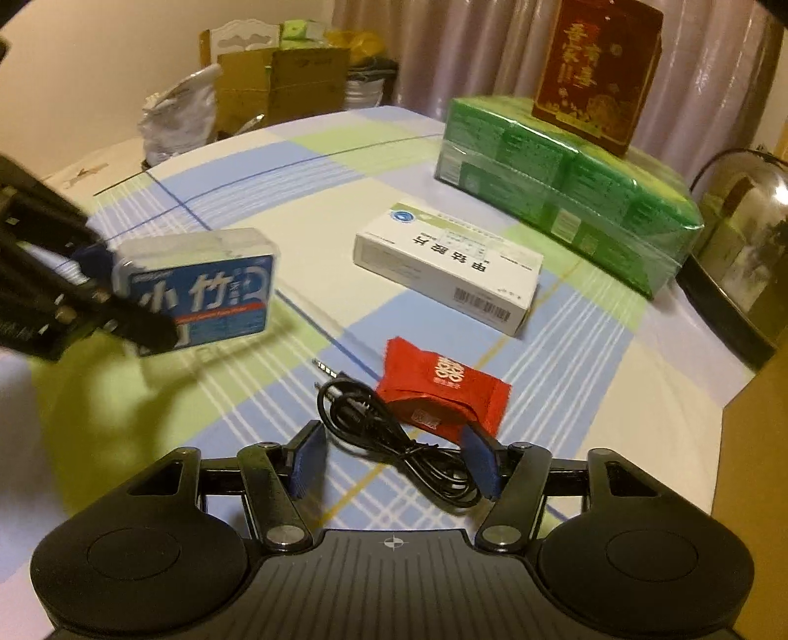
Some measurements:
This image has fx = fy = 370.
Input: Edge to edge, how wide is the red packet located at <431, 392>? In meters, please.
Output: Just about 0.035 meters.
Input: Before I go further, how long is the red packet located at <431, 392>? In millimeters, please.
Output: Best guess, 60 millimeters.
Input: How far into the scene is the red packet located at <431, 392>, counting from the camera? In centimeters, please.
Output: It's about 16.1 centimeters away.
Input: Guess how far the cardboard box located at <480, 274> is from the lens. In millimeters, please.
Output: Somewhere near 220 millimeters.
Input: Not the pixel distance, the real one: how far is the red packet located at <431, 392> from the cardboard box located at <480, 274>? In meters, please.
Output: 0.095 meters or so.
